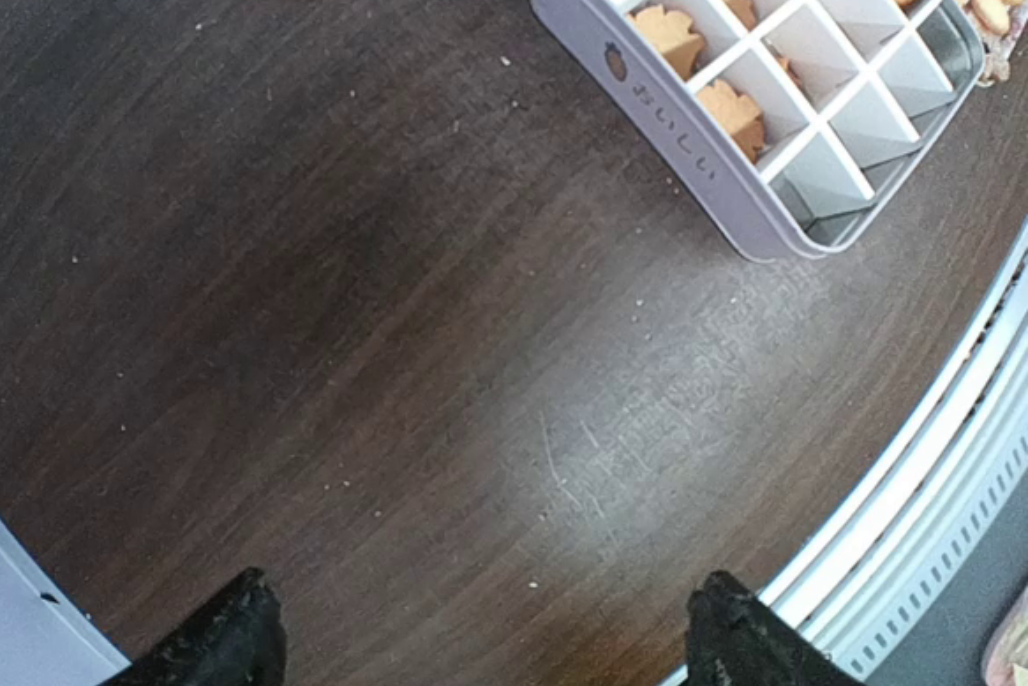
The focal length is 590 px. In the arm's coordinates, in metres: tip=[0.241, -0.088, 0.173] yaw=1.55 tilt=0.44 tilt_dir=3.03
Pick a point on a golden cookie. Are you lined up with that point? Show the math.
Golden cookie: pixel (665, 29)
Where the gripper would land: (469, 428)
Offset right in the picture ≈ 0.083 m
Offset up in the picture ≈ 0.173 m
Picture right, in the arm's axes = (cos(yaw), sin(yaw)) = (cos(1.55), sin(1.55)) = (0.021, 1.000)
Picture up, in the arm's axes = (-sin(yaw), cos(yaw)) = (-1.000, 0.021)
Move = offset right · picture right + offset up · picture up = 0.083 · (0.021, 1.000) + 0.173 · (-1.000, 0.021) = (-0.171, 0.087) m
New position = tip + move = (0.241, -0.088) + (-0.171, 0.087) = (0.070, -0.001) m
Distance to move = √((-0.171)² + 0.087²) = 0.192 m
Lined up (within 0.02 m)? 0.192 ≥ 0.02, so no
